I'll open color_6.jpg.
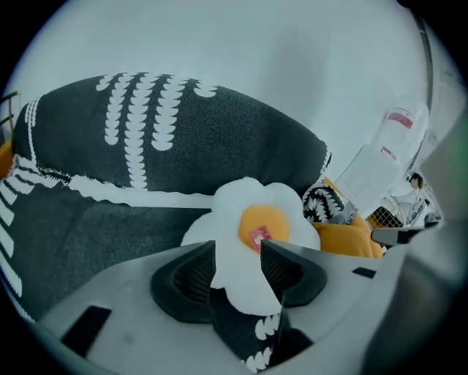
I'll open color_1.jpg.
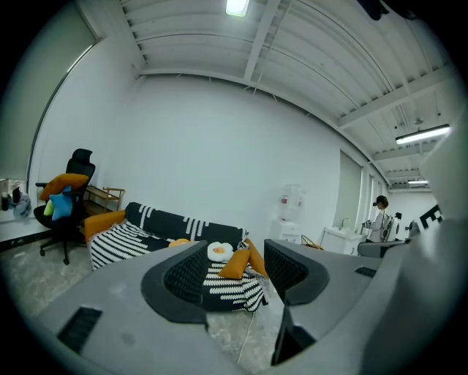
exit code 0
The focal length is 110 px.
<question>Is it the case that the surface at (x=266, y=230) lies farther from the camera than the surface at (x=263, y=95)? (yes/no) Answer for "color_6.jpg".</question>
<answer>no</answer>
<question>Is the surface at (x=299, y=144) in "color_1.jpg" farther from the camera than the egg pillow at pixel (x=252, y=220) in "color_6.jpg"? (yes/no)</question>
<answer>yes</answer>
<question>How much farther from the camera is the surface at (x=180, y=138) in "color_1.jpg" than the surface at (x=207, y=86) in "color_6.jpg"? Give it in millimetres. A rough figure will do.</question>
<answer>1050</answer>
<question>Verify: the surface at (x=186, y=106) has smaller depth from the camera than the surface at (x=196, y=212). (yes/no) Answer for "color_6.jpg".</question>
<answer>yes</answer>
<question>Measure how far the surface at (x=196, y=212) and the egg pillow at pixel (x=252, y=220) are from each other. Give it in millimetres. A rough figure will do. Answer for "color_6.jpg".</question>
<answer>133</answer>
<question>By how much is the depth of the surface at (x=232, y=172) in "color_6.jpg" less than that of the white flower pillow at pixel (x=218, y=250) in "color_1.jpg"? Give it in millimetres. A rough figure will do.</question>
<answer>739</answer>
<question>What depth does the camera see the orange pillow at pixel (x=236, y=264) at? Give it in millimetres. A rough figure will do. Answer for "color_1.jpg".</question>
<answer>788</answer>
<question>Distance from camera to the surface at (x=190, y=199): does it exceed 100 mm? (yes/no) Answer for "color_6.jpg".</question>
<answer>yes</answer>
